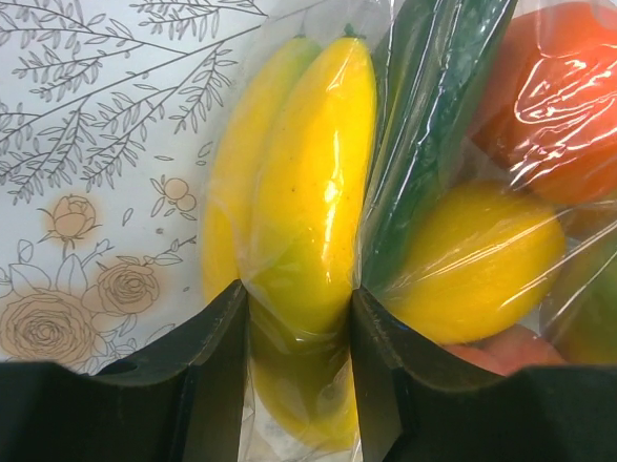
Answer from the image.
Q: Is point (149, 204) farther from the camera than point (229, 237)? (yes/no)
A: yes
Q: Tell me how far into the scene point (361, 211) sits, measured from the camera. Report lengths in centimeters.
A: around 13.0 cm
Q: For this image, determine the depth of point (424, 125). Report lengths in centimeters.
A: around 13.8 cm
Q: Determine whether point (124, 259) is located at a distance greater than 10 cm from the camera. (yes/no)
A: yes
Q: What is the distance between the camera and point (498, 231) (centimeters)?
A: around 16.6 cm
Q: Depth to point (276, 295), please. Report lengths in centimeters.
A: around 12.5 cm
